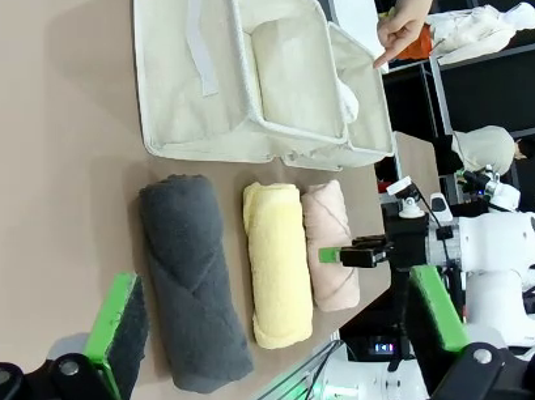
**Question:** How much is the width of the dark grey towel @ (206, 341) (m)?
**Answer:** 0.070 metres

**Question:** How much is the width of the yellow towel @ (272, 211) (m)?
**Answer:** 0.072 metres

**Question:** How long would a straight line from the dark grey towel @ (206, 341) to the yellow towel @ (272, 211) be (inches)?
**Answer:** 8.7 inches

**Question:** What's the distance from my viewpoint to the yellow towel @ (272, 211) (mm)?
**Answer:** 596 millimetres

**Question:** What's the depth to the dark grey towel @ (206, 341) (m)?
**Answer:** 0.409 metres

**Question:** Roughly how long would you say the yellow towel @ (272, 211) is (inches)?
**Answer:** 8.1 inches

